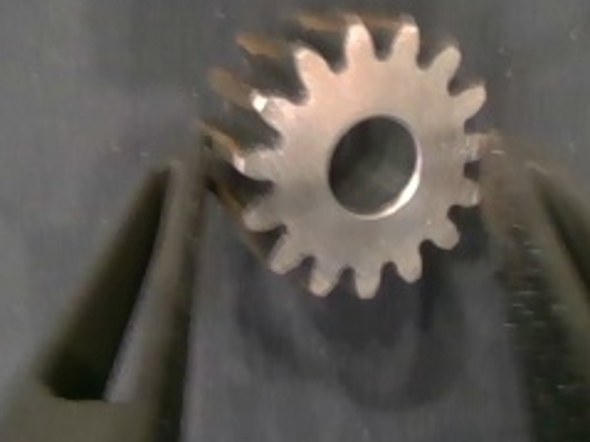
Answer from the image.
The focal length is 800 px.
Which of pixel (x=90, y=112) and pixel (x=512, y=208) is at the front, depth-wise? pixel (x=512, y=208)
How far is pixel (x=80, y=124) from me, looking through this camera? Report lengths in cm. 14.4
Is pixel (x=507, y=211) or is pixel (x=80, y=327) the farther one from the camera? pixel (x=507, y=211)
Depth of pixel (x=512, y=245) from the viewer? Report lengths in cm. 11.0
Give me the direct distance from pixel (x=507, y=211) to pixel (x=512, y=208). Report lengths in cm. 0.3
